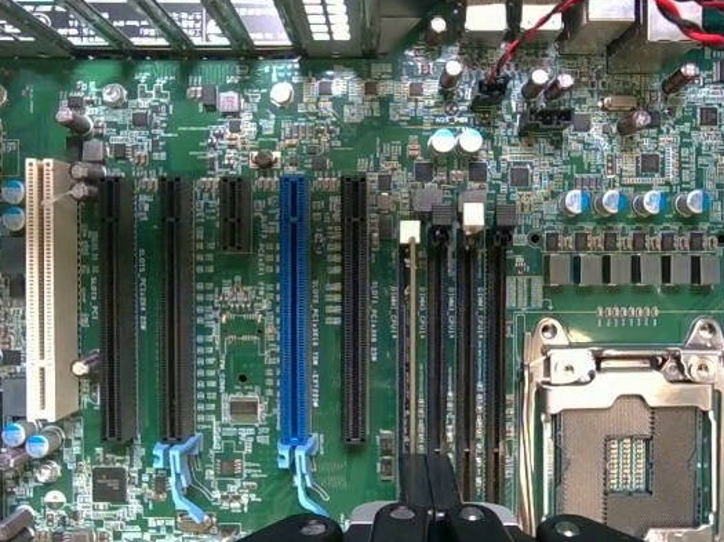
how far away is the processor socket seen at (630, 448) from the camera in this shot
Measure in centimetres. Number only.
18.7

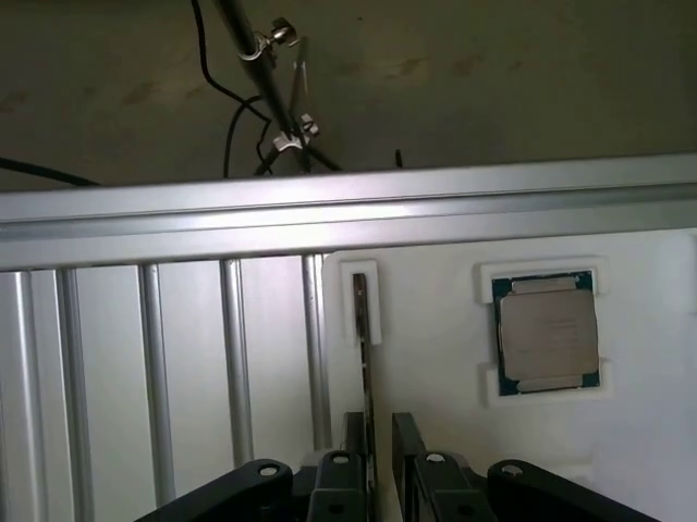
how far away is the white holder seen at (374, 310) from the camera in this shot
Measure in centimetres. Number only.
17.6

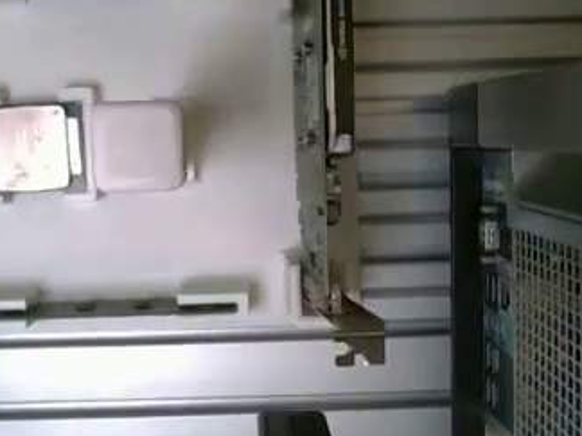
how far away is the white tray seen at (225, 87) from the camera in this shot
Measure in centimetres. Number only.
35.8

